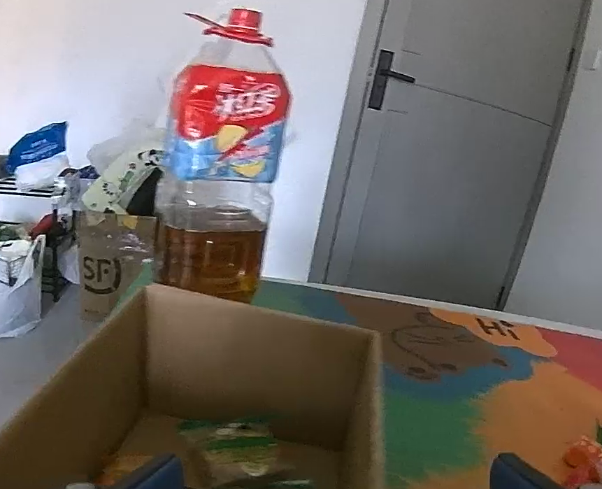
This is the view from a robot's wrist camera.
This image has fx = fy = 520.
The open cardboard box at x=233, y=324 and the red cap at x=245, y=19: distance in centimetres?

around 29.4 cm

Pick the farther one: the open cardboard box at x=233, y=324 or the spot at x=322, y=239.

the spot at x=322, y=239

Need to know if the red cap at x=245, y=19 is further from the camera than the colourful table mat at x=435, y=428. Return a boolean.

true

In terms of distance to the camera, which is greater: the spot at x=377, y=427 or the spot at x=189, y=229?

the spot at x=189, y=229

